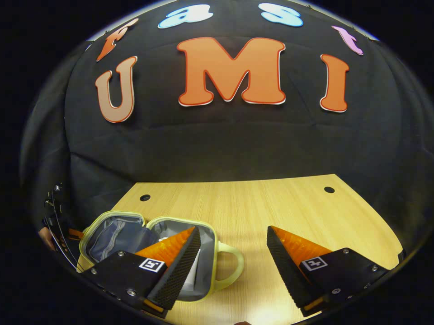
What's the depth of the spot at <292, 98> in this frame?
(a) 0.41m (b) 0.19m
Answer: a
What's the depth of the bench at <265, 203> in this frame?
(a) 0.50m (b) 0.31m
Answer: a
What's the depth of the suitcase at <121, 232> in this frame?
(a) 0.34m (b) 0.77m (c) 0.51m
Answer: a
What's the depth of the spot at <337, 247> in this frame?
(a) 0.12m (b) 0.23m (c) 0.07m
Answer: b
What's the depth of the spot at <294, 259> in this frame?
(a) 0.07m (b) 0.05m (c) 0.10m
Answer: a
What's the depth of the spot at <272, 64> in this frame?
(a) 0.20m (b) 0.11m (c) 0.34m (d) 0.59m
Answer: c
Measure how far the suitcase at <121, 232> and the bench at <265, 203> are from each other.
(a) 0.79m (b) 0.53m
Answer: b
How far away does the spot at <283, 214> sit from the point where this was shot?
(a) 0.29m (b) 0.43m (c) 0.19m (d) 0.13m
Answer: b
